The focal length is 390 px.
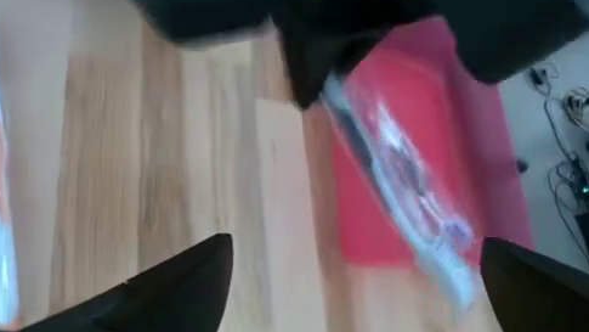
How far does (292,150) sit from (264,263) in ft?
0.32

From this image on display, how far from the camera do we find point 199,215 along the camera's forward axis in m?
0.27

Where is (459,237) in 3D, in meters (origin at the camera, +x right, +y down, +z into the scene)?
(0.166, 0.072, 0.381)

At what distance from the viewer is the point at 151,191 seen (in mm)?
260

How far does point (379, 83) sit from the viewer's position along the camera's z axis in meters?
0.41

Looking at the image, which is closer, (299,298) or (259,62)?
(299,298)

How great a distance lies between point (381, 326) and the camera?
1.021ft

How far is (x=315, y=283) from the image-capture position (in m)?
0.29

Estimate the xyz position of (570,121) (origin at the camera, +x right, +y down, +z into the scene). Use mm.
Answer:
(1926, -315, 2623)

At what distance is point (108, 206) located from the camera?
0.801 feet

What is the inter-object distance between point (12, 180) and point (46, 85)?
6.3 cm

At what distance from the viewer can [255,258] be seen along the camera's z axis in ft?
0.91

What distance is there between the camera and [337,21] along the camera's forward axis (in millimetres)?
136

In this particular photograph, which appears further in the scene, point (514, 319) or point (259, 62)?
point (259, 62)

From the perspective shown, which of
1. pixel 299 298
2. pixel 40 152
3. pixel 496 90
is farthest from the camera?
pixel 496 90

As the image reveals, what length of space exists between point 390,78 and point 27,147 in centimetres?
33.2

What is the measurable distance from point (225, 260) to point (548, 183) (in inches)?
103.34

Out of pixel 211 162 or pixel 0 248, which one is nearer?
pixel 0 248

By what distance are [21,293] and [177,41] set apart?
186mm

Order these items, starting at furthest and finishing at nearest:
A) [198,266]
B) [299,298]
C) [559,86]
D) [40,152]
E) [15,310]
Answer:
1. [559,86]
2. [299,298]
3. [40,152]
4. [15,310]
5. [198,266]

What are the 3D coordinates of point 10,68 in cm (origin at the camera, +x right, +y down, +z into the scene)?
(-16.6, -5.7, 24.4)

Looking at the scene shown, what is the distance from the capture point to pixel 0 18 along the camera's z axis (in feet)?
0.82

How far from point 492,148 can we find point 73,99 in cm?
38.1
